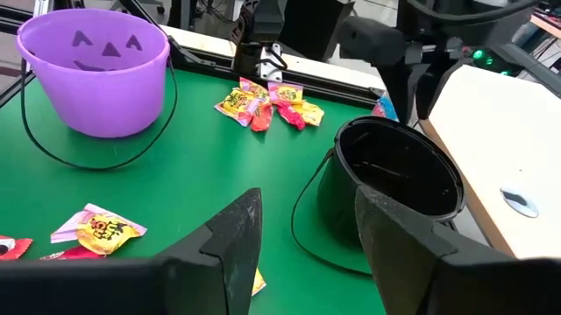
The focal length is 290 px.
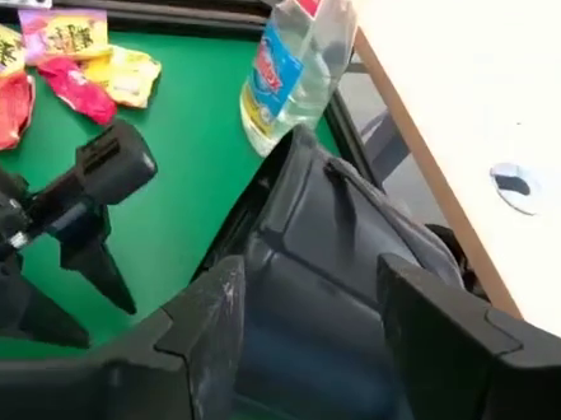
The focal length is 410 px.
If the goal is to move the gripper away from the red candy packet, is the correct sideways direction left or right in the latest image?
right
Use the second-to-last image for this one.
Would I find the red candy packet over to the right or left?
left
